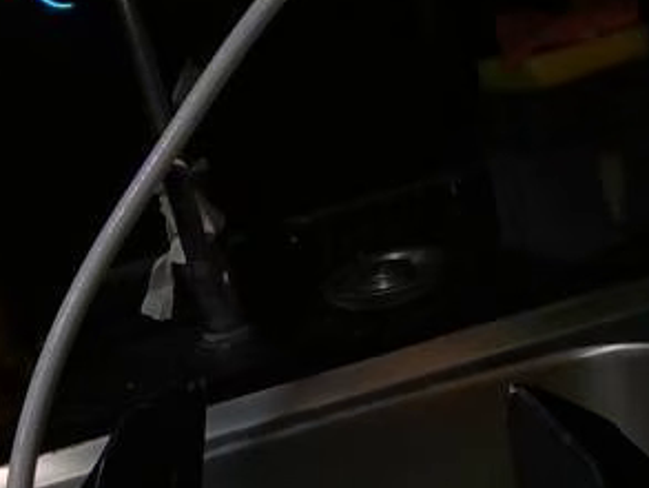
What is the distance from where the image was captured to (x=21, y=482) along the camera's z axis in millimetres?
345

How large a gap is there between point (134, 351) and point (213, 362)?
66mm

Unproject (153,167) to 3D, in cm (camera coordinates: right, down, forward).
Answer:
(-7.3, -3.2, 38.5)

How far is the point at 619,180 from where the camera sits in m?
0.491

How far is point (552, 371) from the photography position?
1.528 ft

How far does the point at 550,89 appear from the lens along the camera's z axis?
0.475m

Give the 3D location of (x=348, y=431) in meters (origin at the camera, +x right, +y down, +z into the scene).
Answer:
(0.012, 0.096, 0.461)

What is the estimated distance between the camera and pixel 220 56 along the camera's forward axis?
15.21 inches

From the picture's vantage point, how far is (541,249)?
1.685ft

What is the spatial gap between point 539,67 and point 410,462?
21.3cm

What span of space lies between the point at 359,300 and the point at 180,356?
0.351ft

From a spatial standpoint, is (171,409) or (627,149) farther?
(627,149)

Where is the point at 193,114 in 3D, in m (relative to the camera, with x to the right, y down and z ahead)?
(-0.056, -0.055, 0.387)

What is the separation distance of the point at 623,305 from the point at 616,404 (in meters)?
0.055

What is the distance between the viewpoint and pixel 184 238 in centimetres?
46.0

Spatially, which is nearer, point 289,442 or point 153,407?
point 153,407

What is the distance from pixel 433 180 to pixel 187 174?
17.1 centimetres

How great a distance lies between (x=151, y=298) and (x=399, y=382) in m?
0.145

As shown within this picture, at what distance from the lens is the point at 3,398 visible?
0.487 meters

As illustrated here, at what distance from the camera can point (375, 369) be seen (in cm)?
47.4

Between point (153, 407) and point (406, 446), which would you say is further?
point (406, 446)
